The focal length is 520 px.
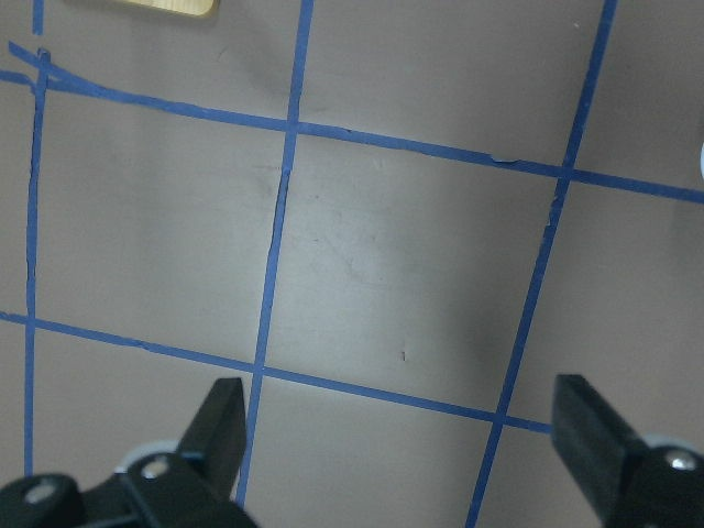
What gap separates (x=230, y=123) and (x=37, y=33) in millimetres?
188

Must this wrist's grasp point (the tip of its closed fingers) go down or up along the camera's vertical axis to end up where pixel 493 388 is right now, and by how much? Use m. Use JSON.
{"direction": "down", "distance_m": 0.081}

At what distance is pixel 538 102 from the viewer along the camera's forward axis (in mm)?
425

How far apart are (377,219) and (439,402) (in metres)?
0.186

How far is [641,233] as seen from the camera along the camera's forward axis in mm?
440

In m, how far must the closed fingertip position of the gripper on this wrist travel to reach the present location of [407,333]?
0.325

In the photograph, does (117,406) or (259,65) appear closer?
(259,65)

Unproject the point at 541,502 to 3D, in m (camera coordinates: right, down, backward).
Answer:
(0.179, 0.238, -0.509)

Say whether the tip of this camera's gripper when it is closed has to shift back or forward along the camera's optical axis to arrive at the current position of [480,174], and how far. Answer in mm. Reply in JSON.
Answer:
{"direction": "forward", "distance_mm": 283}

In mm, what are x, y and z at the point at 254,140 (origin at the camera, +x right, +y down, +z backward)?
(-94, -108, -454)

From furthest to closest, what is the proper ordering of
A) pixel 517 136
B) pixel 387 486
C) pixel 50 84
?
1. pixel 387 486
2. pixel 50 84
3. pixel 517 136

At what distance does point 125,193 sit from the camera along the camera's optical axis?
47.7cm

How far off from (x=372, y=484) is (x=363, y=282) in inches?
8.40

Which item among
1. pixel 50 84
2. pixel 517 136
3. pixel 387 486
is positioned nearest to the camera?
pixel 517 136

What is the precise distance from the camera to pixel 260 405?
51.3 cm

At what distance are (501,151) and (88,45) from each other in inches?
14.59

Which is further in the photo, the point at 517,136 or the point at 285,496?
the point at 285,496

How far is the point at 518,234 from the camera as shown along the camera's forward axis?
451 mm

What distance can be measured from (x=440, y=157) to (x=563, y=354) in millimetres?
212

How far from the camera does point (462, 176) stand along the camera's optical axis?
1.457ft

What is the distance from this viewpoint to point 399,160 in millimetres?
446

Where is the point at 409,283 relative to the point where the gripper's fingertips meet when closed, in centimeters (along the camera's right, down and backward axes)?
(3.3, -1.9, -31.1)

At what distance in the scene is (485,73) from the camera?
16.67 inches

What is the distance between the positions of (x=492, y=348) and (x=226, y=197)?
0.281 meters

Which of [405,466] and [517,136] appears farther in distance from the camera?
[405,466]

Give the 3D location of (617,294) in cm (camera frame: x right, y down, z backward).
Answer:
(22.7, 2.8, -45.4)

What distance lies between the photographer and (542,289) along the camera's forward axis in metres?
0.460
